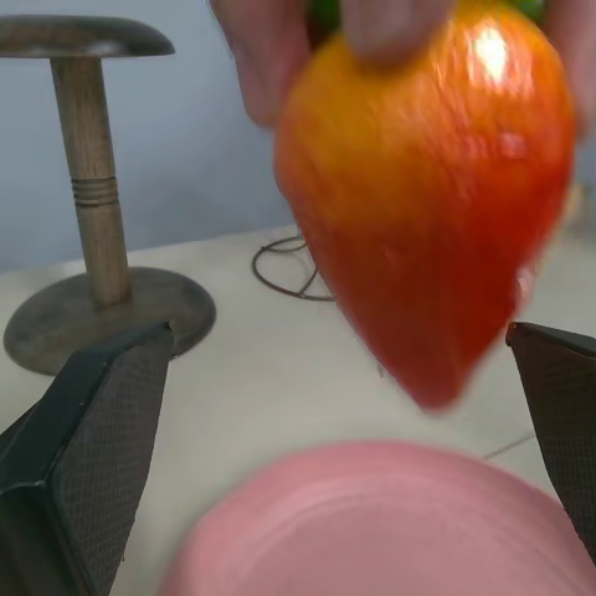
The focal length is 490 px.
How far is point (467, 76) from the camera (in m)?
0.075
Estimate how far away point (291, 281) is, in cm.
47.2
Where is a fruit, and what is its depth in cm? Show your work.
Location: (428, 216)
Edges: (311, 254), (574, 136)
Size in pixels = sqrt((574 - 311)^2 + (254 - 136)^2) = 288 px
Physical size ≈ 5.0 cm
Depth = focal length * physical size / size in pixels = 490 * 5.0 / 288 = 8.5 cm
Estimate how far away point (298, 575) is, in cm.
20.8
